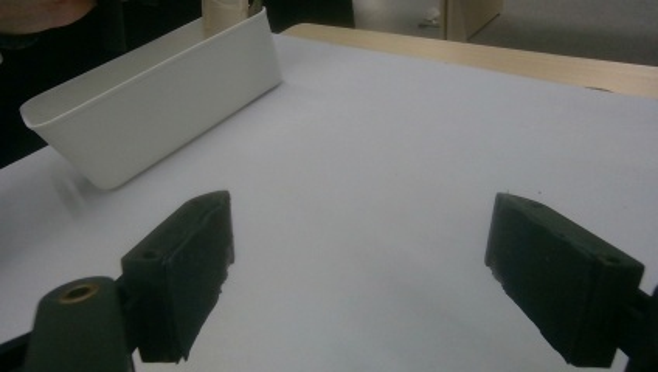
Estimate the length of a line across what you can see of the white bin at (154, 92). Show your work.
Physical size: about 26.0 cm
Edges: (58, 151), (269, 32)
Size in the image = sqrt((269 - 58)^2 + (151 - 32)^2) = 242 px
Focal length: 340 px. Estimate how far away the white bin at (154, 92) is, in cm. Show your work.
Depth = focal length * physical size / size in the image = 340 * 26.0 / 242 = 36.5 cm
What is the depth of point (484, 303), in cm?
19.9
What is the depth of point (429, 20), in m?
2.173
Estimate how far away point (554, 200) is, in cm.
23.7
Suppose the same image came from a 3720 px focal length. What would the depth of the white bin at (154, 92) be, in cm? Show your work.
Depth = focal length * physical size / size in the image = 3720 * 26.0 / 242 = 399.7 cm
